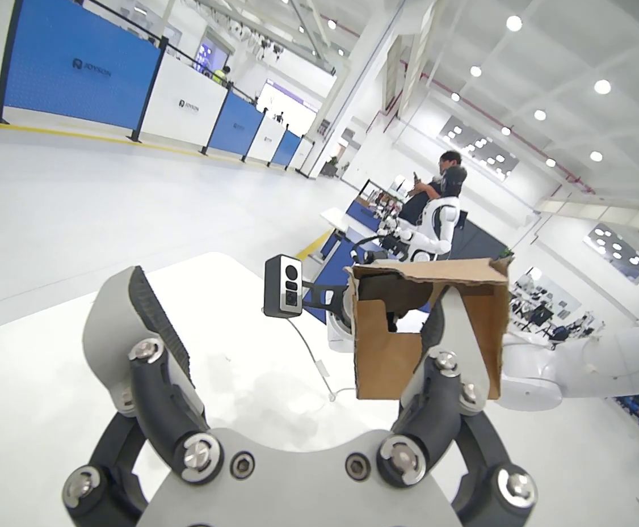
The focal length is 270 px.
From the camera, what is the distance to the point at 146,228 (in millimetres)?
1819

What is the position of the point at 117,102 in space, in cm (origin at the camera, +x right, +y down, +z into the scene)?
(-203.1, -163.4, 255.2)

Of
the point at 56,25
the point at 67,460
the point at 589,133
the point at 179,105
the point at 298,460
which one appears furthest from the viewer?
the point at 589,133

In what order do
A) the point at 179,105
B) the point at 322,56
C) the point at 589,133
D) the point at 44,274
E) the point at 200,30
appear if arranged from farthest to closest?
the point at 322,56
the point at 200,30
the point at 589,133
the point at 179,105
the point at 44,274

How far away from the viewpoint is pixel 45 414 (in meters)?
0.24

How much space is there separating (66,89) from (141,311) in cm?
321.5

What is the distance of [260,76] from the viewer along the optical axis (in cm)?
606.6

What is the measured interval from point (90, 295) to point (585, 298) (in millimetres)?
7969

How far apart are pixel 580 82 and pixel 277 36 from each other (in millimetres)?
5320

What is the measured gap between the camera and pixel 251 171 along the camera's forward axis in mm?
4972

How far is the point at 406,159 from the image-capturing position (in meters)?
6.90

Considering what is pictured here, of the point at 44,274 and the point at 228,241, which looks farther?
the point at 228,241

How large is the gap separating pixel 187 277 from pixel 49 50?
2.70m

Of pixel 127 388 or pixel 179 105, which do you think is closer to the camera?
pixel 127 388

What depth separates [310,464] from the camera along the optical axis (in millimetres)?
60

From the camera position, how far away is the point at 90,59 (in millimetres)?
2106

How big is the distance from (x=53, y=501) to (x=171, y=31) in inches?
260.59

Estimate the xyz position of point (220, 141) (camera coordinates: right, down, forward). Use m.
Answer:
(-1.616, -1.996, 4.375)

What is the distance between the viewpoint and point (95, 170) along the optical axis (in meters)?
2.04

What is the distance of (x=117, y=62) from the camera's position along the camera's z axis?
2.34 m

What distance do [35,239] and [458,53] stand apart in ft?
22.20

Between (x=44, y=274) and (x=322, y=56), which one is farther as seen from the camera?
(x=322, y=56)

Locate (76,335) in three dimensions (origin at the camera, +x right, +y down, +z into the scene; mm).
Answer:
(-329, 97, 329)
